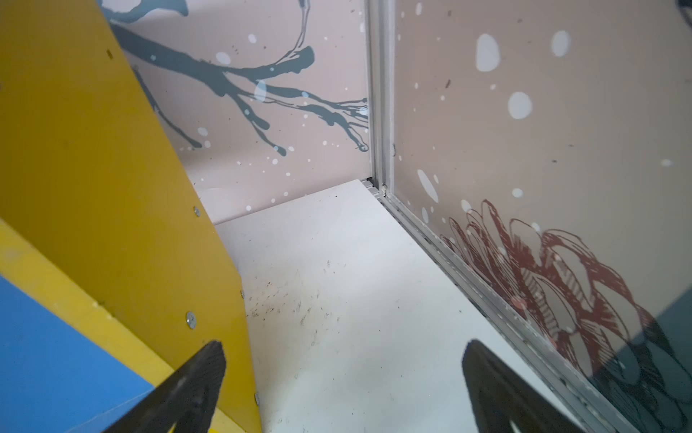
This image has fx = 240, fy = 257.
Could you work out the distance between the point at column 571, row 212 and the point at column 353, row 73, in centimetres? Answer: 37.7
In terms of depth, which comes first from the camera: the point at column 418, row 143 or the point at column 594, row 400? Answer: point at column 594, row 400
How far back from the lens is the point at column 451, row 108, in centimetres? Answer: 31.5
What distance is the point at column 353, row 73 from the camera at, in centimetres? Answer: 44.4
